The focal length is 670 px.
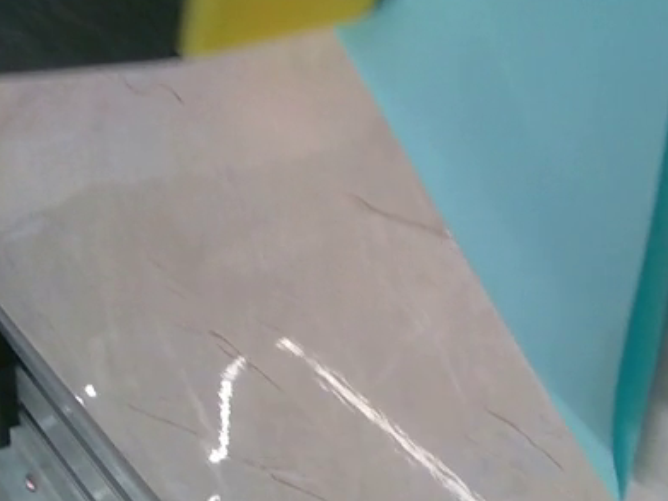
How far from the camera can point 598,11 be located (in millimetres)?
100

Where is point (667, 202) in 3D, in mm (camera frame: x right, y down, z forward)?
(49, -7, 97)

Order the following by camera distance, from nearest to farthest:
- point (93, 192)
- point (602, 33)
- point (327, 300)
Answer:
point (602, 33)
point (327, 300)
point (93, 192)

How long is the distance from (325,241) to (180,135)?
60 mm

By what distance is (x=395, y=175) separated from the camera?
5.37 inches

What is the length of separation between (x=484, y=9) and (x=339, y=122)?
0.04 metres

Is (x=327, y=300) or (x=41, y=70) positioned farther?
(x=327, y=300)

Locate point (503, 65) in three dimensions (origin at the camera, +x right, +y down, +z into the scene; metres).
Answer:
(0.028, -0.031, 0.114)

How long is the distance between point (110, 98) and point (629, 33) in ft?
0.53

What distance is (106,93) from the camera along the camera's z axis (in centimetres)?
21.4

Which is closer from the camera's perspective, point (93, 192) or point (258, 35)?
point (258, 35)

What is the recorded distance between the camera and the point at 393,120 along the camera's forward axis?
0.439ft

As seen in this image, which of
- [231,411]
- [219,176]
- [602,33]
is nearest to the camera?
[602,33]

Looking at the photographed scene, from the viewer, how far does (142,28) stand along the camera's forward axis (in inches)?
4.20

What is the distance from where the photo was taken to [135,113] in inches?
8.04

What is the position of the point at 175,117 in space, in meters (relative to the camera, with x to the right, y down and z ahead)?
(-0.043, -0.036, 0.189)

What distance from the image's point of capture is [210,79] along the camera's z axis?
17.4 centimetres

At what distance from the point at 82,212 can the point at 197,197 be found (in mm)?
75

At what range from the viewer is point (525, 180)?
114mm

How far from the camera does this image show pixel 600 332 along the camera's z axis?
10.8 cm

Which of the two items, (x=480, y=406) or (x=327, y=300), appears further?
(x=327, y=300)

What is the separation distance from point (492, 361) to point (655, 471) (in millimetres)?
35

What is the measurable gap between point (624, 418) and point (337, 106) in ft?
0.27
